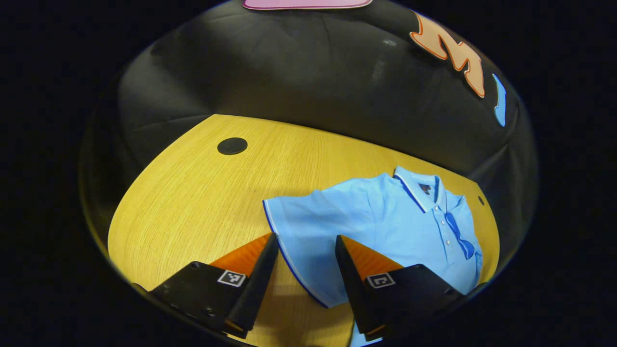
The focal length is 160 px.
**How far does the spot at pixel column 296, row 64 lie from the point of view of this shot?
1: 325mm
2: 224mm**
2

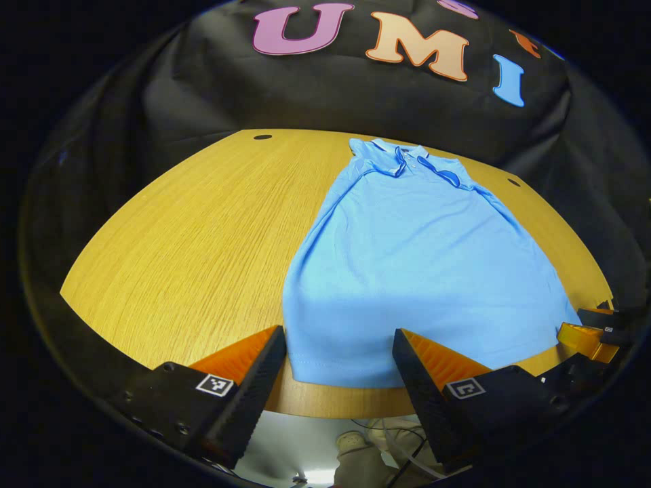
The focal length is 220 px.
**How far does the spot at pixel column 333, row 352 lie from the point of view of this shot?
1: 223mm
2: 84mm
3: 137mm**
3

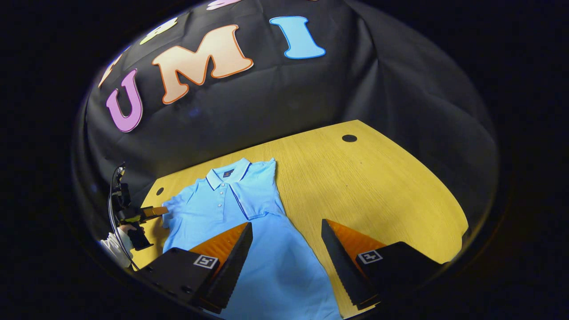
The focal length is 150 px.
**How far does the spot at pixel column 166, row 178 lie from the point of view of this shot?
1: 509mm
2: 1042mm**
1

